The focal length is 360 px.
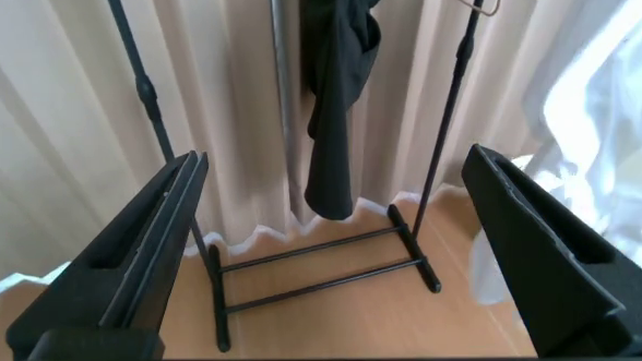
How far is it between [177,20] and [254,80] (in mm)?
247

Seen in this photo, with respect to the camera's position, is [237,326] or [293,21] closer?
[293,21]

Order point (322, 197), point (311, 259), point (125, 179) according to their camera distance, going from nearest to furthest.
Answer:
point (322, 197)
point (125, 179)
point (311, 259)

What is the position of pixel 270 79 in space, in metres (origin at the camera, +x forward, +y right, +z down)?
(0.962, -0.139, -0.276)

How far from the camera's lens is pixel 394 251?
138.2cm

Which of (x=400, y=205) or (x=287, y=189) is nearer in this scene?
(x=287, y=189)

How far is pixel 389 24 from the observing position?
39.30 inches

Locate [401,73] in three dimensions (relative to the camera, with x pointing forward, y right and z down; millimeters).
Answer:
(1082, 241, -324)

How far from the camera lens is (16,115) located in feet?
2.806

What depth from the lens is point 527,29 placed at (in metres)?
1.083

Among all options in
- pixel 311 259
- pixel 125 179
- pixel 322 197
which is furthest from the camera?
pixel 311 259

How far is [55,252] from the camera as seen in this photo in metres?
1.199

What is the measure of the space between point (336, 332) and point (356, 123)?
0.685m

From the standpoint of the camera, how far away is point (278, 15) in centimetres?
84.7

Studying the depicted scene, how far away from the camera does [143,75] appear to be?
67.5 cm

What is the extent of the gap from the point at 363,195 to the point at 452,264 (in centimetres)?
43.9

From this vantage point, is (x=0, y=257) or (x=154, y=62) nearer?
(x=154, y=62)

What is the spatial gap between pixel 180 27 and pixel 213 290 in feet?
2.801

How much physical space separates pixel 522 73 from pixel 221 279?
126.1 cm

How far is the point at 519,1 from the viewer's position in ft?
3.411

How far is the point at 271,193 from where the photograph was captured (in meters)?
1.272

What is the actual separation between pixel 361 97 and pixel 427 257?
66.2 centimetres

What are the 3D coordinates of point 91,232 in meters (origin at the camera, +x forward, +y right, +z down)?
(1.195, -0.790, 0.180)
